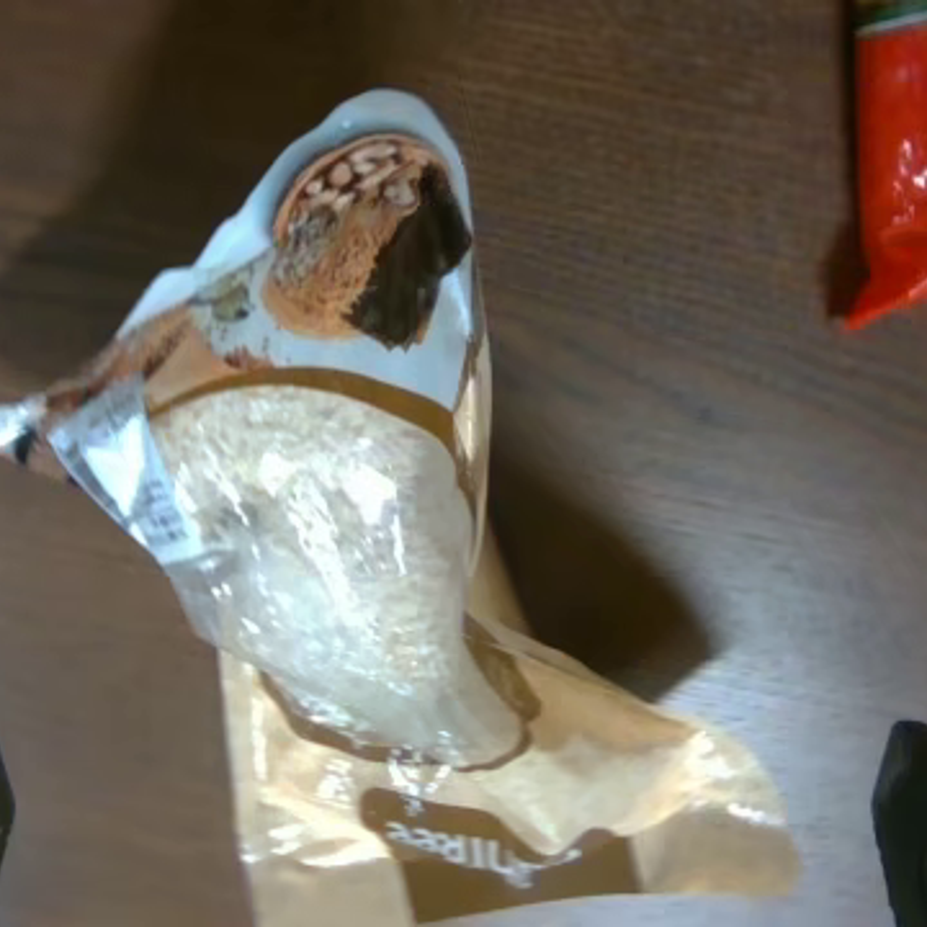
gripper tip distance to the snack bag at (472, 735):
7 cm
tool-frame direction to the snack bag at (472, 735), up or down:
down
